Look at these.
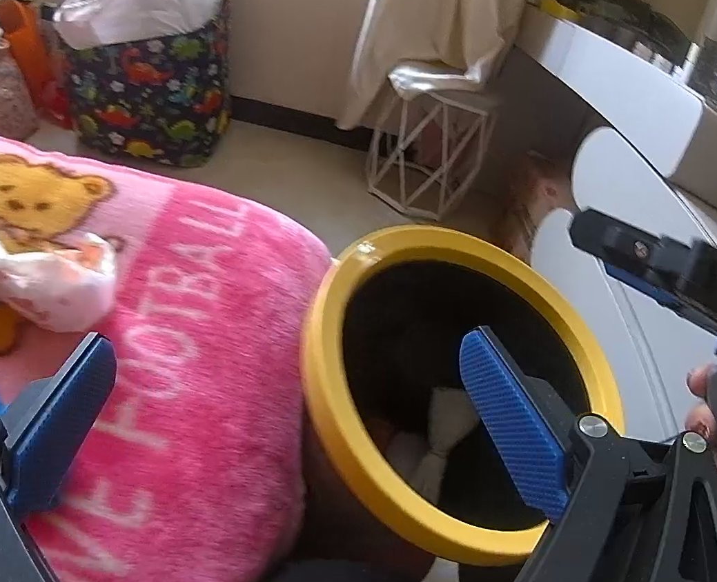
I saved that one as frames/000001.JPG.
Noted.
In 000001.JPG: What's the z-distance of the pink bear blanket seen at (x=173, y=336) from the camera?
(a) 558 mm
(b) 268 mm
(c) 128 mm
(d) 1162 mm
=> b
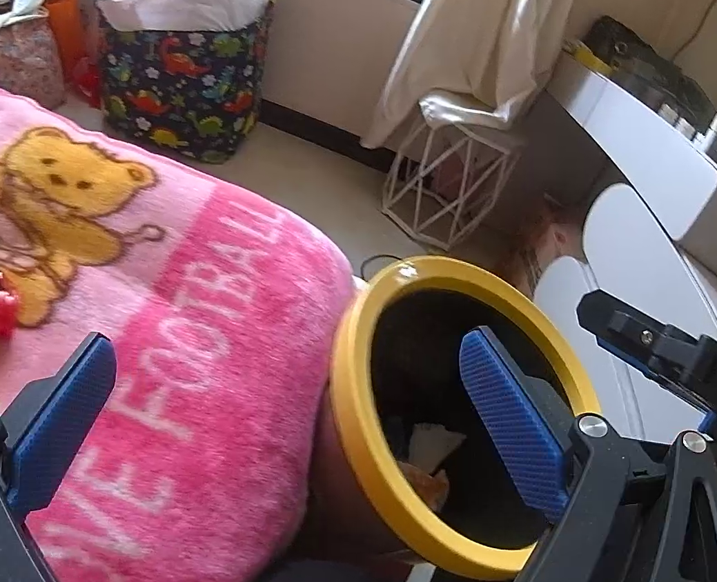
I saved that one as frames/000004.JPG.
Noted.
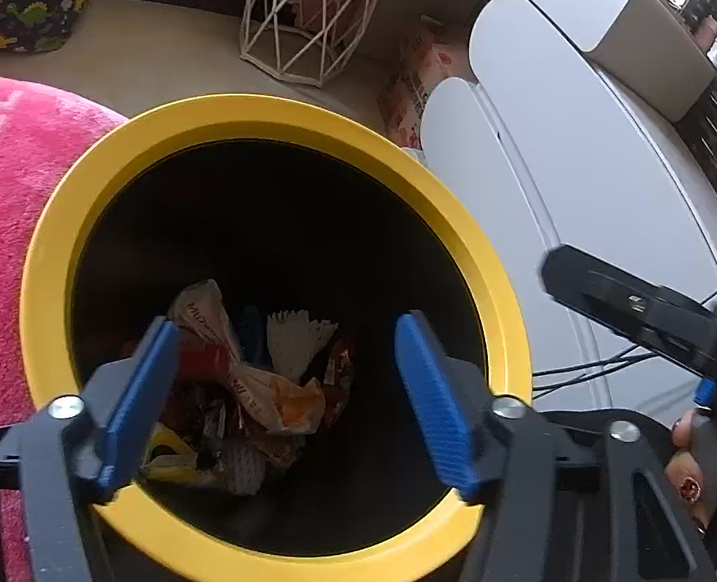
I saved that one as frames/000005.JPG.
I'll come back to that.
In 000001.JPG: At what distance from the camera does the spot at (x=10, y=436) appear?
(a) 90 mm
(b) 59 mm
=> b
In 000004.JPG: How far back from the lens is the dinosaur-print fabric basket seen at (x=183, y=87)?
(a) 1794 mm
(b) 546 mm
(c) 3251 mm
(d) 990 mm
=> d
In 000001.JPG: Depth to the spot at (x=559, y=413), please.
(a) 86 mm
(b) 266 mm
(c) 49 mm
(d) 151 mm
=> a
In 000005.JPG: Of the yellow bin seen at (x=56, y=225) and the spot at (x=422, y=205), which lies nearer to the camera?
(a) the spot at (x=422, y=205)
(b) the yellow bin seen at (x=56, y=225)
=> b
